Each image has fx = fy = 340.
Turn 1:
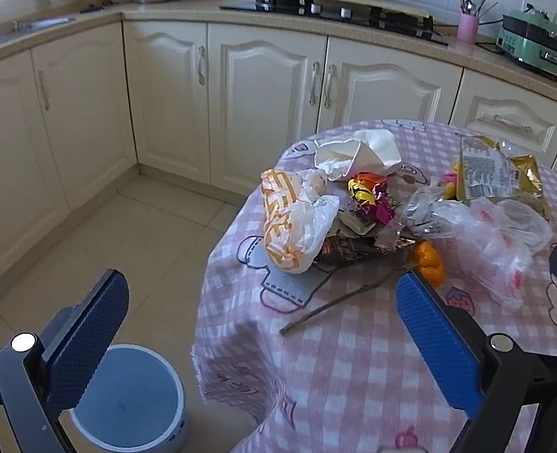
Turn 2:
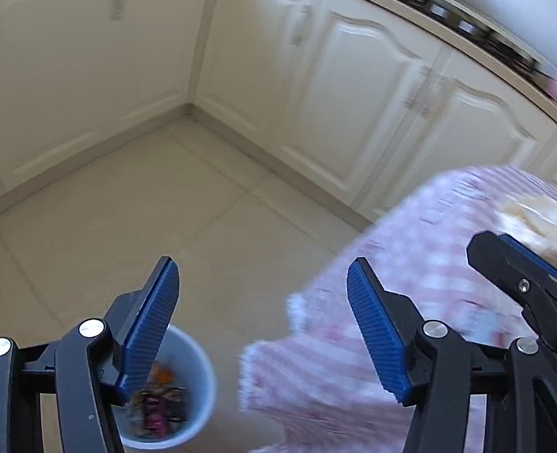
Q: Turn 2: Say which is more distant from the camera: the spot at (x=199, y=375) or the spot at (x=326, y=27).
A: The spot at (x=326, y=27)
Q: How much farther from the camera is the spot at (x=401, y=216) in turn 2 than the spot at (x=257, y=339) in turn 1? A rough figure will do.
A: 152 millimetres
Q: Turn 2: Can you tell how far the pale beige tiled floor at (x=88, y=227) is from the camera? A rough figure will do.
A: About 904 millimetres
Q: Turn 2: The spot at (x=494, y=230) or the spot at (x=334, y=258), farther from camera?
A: The spot at (x=334, y=258)
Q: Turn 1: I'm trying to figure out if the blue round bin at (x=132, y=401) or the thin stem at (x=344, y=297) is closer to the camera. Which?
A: The thin stem
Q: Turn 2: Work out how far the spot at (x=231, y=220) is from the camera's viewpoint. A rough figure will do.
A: About 1113 millimetres
